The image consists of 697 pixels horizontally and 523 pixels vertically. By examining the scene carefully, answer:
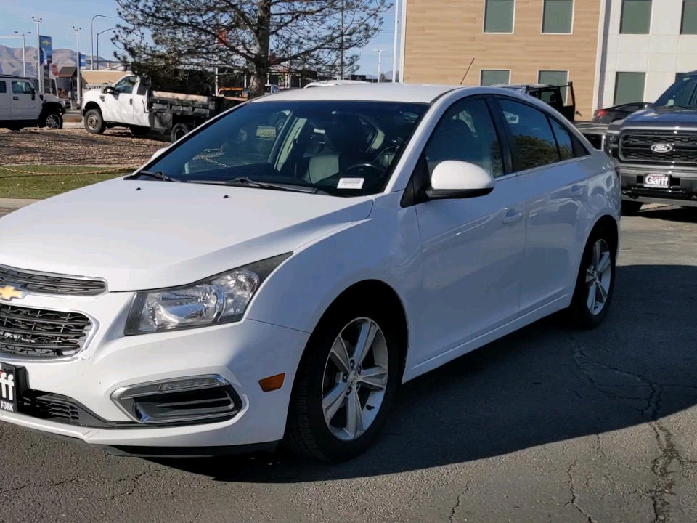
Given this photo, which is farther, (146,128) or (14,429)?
(146,128)

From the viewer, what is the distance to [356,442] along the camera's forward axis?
4188 millimetres

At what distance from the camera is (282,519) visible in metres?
3.63

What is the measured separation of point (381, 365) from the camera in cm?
433

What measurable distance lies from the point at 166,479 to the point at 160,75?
23.6 metres

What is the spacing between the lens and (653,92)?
43.9m

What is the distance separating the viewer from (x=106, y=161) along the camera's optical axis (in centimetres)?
2120

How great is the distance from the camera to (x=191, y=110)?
26.4 meters

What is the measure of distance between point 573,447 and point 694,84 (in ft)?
33.6

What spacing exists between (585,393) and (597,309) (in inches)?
59.1

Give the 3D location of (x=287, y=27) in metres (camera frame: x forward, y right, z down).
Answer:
(24.75, -1.60, -6.10)

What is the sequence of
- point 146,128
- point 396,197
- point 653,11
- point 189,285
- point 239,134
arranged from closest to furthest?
point 189,285
point 396,197
point 239,134
point 146,128
point 653,11

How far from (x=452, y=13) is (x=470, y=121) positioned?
42.0 meters

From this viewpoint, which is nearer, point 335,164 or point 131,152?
point 335,164

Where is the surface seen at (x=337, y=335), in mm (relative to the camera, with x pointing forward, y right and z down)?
(3942, -47, 308)

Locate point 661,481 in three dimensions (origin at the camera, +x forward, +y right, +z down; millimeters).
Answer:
(4127, 1340, 940)

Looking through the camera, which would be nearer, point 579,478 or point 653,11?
point 579,478

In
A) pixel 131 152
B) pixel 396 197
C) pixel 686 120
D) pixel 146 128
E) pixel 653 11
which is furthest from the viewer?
pixel 653 11

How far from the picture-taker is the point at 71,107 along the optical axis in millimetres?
68854

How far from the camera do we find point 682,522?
12.3 ft

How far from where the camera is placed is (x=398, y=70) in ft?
155

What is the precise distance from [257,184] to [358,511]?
1722mm

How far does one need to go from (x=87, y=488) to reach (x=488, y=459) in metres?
1.75
